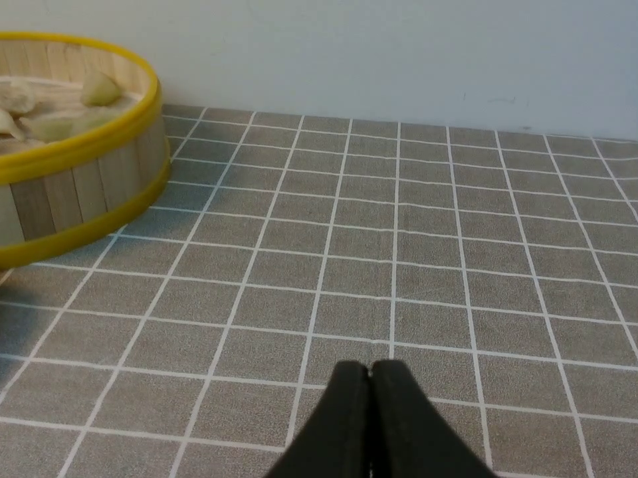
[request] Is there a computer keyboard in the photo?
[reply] No, there isn't one.
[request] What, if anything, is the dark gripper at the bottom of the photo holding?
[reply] The gripper isn't holding anything.
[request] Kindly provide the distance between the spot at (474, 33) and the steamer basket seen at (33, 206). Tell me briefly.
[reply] 34.3 cm or so.
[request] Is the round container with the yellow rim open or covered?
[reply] It is open at the top.
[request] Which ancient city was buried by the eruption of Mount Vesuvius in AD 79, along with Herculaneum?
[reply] Pompeii
